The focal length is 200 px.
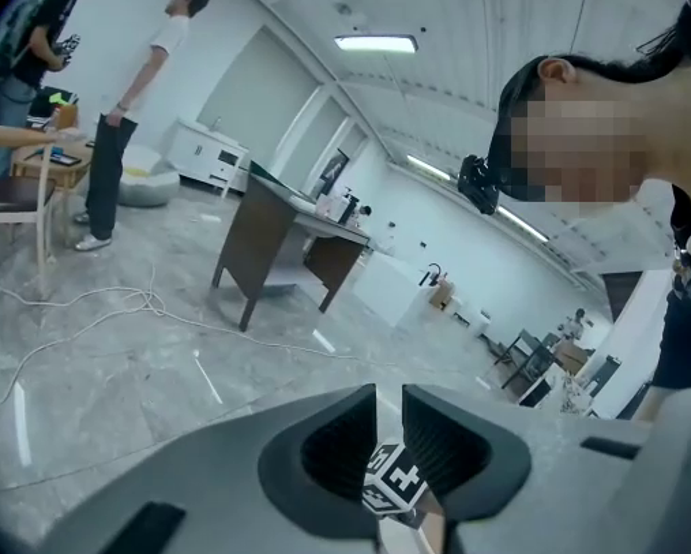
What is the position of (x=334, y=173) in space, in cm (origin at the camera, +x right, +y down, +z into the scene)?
(-32.1, -251.7, 481.4)

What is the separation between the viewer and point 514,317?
3655 millimetres

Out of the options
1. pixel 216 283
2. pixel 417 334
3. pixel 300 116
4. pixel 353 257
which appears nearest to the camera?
pixel 216 283

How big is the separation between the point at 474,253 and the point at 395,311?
11.104 feet

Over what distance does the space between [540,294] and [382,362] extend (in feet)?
14.578

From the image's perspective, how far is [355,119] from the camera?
387.7cm

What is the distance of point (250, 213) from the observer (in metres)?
1.059

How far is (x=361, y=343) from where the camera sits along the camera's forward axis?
159.2cm

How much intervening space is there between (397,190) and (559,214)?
3936mm

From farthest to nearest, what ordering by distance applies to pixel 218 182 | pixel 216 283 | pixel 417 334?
pixel 218 182 → pixel 417 334 → pixel 216 283

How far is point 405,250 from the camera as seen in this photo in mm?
5144

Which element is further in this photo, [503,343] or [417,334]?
[503,343]

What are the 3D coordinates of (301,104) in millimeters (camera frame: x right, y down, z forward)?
(-899, -3095, 3153)

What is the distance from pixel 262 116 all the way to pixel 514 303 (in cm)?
620.8

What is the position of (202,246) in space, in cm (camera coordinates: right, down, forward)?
(-117.6, -25.4, 156.6)

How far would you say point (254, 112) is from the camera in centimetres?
276.3

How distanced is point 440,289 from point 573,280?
10.130ft

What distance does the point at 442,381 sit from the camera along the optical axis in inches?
63.84

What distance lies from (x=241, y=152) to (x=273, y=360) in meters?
2.927

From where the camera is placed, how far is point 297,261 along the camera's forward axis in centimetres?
174.9

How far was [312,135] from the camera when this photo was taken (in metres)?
3.728

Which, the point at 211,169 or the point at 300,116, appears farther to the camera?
the point at 300,116

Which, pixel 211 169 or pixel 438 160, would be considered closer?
pixel 211 169
